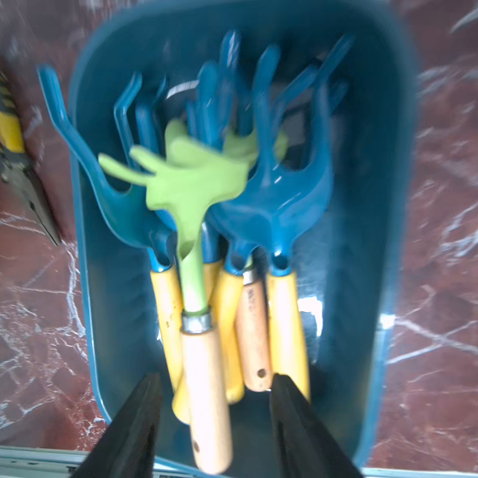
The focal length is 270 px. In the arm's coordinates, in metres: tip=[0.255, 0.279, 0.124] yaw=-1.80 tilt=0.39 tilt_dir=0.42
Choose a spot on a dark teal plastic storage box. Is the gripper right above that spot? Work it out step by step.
Dark teal plastic storage box: at (161, 37)
Where the gripper would land: (246, 298)
Gap right in the picture: about -0.044 m
Gap up in the picture: about 0.137 m
Picture right, in the arm's axes = (cos(yaw), sin(yaw)) = (cos(-1.80), sin(-1.80)) = (-0.227, -0.974)
Picture up, in the arm's axes = (-sin(yaw), cos(yaw)) = (0.974, -0.227)
Move = gap right * picture right + gap up * picture up = -0.044 * (-0.227, -0.974) + 0.137 * (0.974, -0.227) = (0.143, 0.012) m
Target = tip + move = (0.255, 0.279) + (0.143, 0.012) = (0.398, 0.291) m
Distance to move = sqrt(0.143^2 + 0.012^2) = 0.144 m
Lined up (within 0.02 m)? 0.144 >= 0.02, so no
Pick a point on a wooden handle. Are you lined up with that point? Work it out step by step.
Wooden handle: at (203, 374)
Where the gripper would land: (246, 298)
Gap right in the picture: about -0.017 m
Gap up in the picture: about -0.027 m
Picture right, in the arm's axes = (cos(yaw), sin(yaw)) = (cos(-1.80), sin(-1.80)) = (-0.227, -0.974)
Picture up, in the arm's axes = (-sin(yaw), cos(yaw)) = (0.974, -0.227)
Move = gap right * picture right + gap up * picture up = -0.017 * (-0.227, -0.974) + (-0.027) * (0.974, -0.227) = (-0.022, 0.023) m
Target = tip + move = (0.255, 0.279) + (-0.022, 0.023) = (0.233, 0.302) m
Distance to move = sqrt((-0.022)^2 + 0.023^2) = 0.032 m
Lined up (within 0.02 m)? 0.032 >= 0.02, so no
